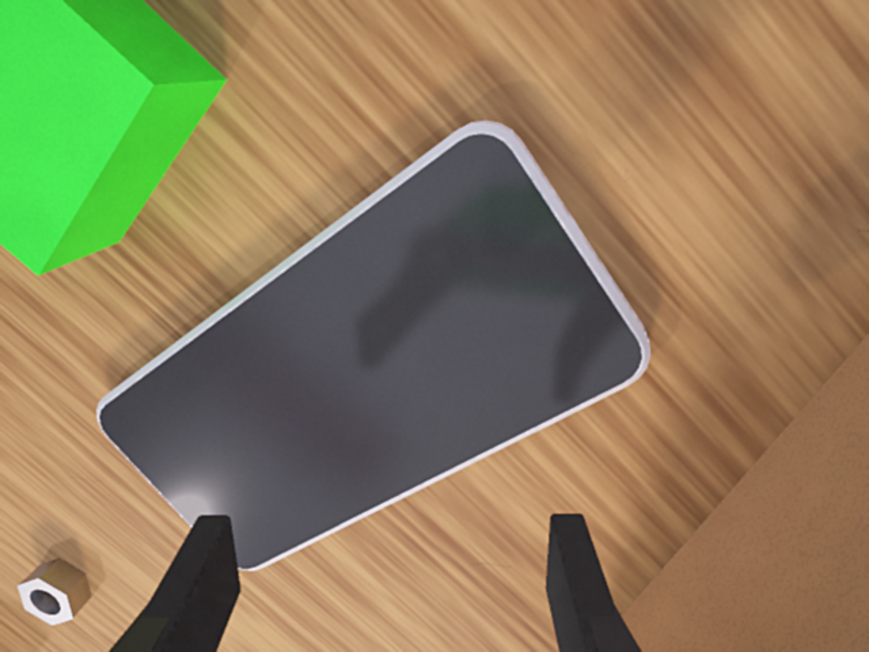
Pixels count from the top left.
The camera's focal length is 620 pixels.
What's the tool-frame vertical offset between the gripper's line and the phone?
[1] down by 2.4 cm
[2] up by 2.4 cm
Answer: [2]
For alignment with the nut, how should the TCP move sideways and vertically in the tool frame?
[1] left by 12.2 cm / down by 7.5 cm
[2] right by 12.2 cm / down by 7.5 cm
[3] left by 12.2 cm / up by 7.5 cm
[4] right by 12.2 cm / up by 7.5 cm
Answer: [1]
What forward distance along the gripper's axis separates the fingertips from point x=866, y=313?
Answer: 3.1 cm
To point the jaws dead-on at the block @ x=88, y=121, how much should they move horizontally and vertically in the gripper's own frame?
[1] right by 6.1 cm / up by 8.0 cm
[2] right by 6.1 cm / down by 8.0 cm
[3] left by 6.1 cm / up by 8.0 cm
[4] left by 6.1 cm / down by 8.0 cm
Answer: [3]
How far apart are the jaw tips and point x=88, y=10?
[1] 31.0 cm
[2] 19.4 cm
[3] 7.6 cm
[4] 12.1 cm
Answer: [4]
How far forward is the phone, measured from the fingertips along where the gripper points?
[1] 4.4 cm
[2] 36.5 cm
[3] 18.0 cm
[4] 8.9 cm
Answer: [1]
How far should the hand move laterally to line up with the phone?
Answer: left by 0.5 cm
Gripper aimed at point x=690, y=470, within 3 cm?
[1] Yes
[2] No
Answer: [2]
